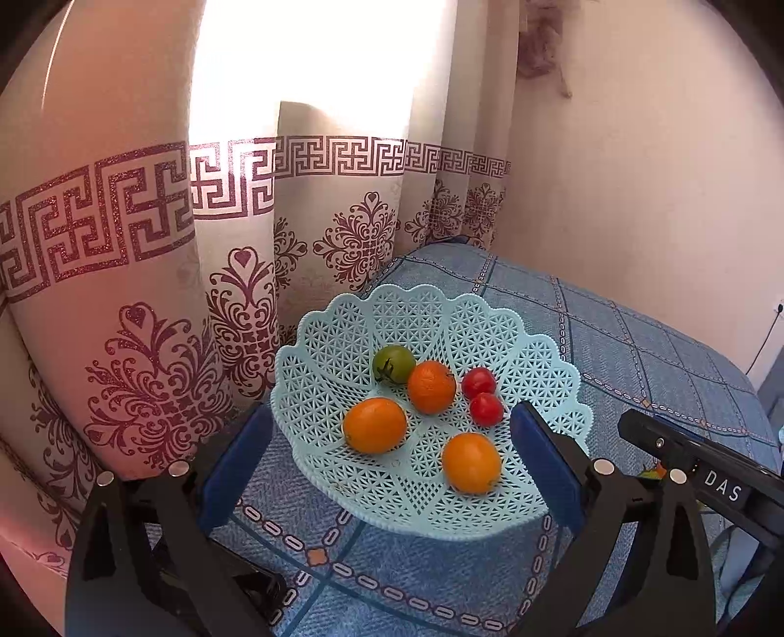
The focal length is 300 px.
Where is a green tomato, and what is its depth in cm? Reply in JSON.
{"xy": [393, 364], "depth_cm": 22.7}
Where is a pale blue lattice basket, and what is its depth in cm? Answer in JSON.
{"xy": [554, 373], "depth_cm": 21.6}
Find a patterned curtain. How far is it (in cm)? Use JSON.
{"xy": [147, 294], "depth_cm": 10.9}
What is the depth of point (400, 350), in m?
0.24
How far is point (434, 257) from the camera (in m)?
0.46
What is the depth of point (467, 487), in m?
0.16
